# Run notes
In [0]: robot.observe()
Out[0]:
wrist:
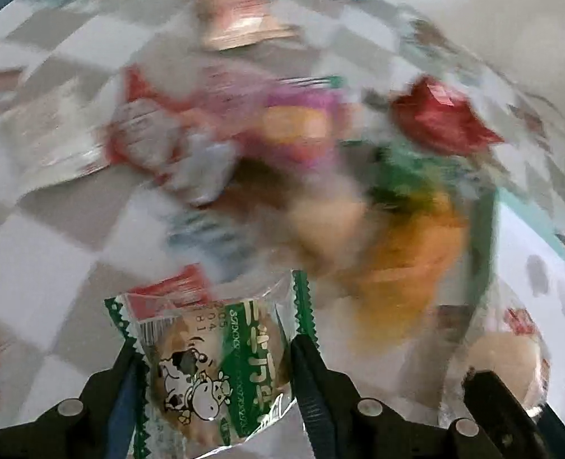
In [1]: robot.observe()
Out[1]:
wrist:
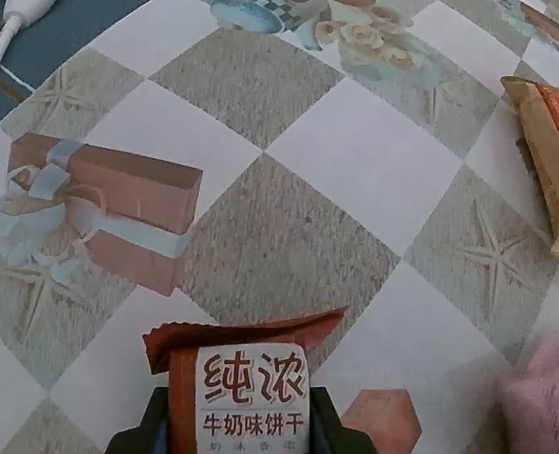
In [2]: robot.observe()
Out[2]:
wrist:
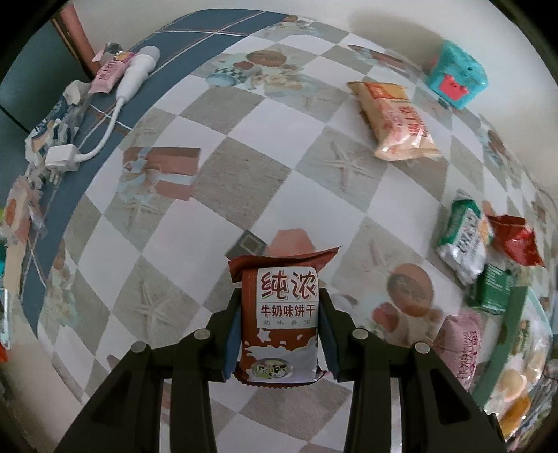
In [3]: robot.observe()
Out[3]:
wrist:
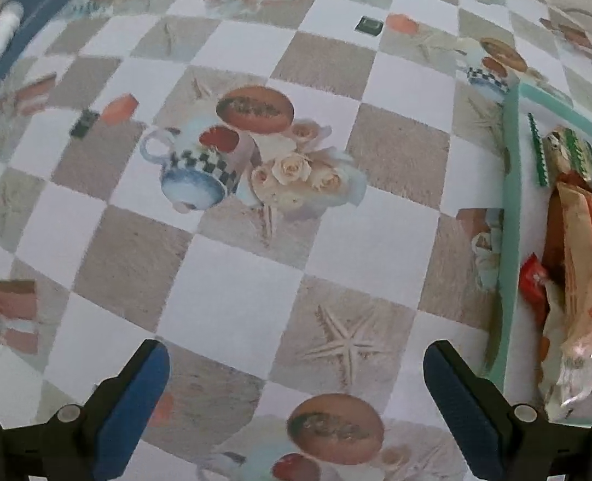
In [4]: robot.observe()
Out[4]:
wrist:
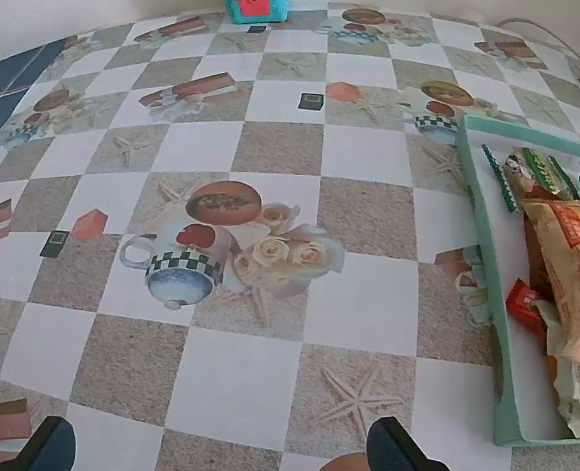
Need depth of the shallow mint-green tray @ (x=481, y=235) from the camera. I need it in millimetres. ~233 mm
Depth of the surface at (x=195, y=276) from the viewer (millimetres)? ~237 mm
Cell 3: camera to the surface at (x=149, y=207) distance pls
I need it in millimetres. ~193 mm
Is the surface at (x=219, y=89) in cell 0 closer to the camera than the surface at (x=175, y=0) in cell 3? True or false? true
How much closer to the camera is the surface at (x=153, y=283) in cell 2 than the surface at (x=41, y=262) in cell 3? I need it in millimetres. 38 mm
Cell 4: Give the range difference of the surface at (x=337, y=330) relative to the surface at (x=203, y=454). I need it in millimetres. ~39 mm
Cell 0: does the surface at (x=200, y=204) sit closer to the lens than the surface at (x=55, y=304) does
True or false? false
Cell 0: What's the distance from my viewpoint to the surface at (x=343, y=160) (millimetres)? ~246 mm
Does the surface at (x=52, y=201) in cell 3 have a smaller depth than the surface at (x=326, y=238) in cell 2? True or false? false
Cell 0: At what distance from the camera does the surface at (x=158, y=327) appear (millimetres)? ~96 mm
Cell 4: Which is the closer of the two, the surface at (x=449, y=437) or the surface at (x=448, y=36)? the surface at (x=449, y=437)
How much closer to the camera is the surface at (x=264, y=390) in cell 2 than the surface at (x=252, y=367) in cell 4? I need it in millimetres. 73 mm
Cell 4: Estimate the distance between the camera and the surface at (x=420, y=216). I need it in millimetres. ~257 mm
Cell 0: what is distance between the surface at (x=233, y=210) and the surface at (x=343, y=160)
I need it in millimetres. ~93 mm
